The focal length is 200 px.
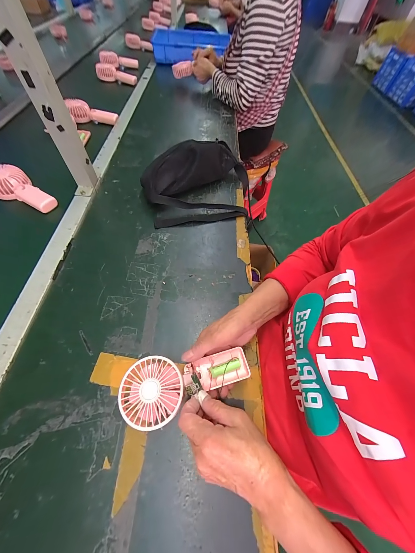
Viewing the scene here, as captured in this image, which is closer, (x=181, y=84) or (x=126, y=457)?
(x=126, y=457)

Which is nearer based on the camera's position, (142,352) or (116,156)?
(142,352)

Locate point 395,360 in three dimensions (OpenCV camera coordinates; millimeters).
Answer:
(164, 73, 173)

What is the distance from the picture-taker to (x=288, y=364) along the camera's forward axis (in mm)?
289

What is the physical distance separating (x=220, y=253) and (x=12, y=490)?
0.466 metres

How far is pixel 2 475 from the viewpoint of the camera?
25.2 cm

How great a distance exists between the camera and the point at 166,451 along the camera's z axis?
274 millimetres

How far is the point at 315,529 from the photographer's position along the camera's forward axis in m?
0.176

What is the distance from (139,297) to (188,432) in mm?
240

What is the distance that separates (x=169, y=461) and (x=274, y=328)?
251 mm

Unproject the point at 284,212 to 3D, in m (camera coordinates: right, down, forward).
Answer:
(0.588, -0.495, 1.525)

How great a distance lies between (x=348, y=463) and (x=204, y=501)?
7.54 inches

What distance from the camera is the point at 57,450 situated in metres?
0.269

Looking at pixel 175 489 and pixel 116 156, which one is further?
pixel 116 156

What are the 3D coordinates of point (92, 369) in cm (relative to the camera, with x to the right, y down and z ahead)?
(-18.6, 15.0, 32.1)

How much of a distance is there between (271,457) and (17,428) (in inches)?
13.38

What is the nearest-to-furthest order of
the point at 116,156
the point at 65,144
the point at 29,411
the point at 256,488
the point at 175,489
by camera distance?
1. the point at 256,488
2. the point at 175,489
3. the point at 29,411
4. the point at 65,144
5. the point at 116,156

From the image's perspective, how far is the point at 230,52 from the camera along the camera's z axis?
0.759 meters

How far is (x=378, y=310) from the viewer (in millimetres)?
194

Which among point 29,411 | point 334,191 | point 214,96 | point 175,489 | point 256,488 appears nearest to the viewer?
point 256,488

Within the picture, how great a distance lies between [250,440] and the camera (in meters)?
0.208

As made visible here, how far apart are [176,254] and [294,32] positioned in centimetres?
92.2

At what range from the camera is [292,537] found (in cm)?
17.9
